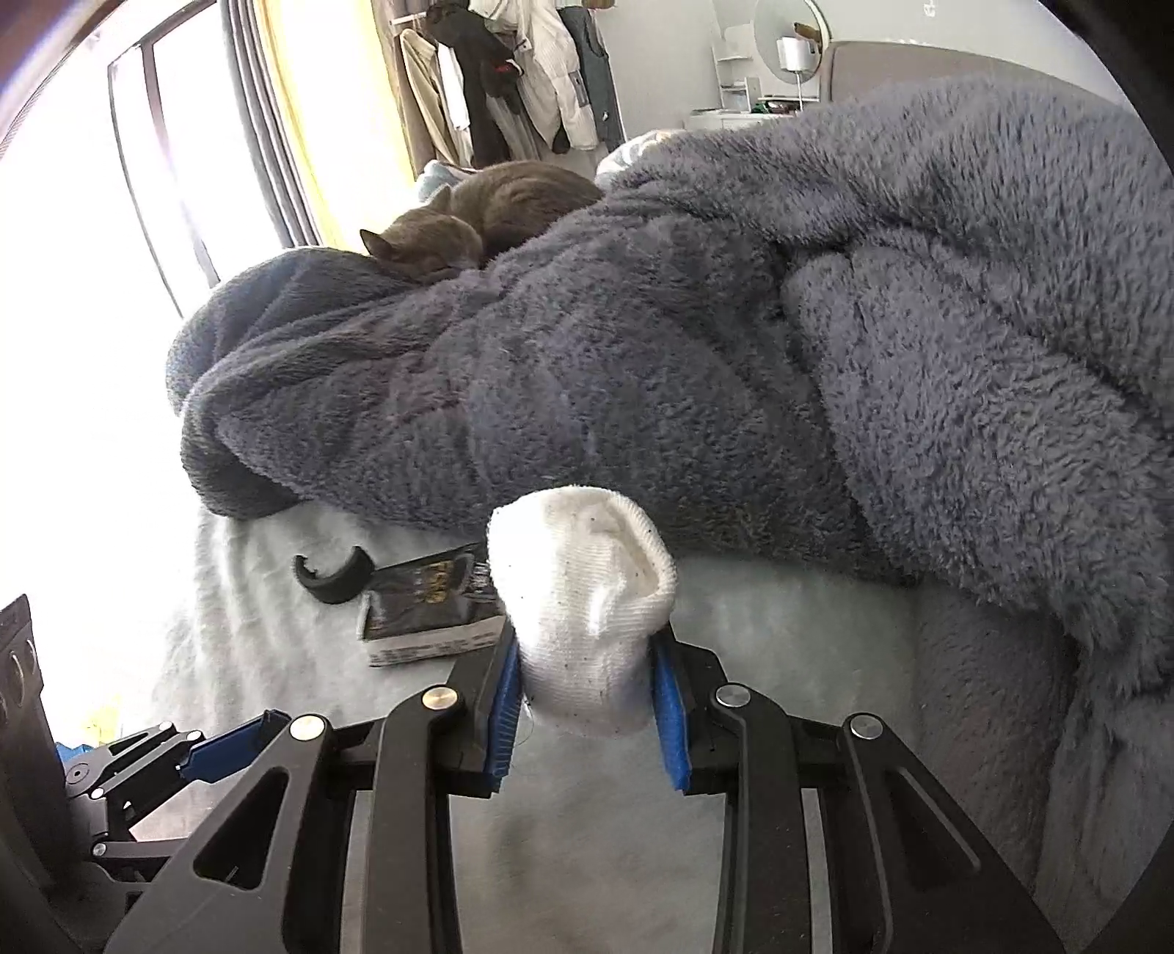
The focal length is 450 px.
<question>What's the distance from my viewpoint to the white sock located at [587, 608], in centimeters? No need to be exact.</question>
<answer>9 cm</answer>
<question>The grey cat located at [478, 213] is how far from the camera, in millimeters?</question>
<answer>397 mm</answer>
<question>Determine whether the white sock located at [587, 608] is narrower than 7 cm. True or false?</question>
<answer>true</answer>
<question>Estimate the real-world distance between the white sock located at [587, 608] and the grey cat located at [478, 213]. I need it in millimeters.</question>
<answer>454 mm</answer>
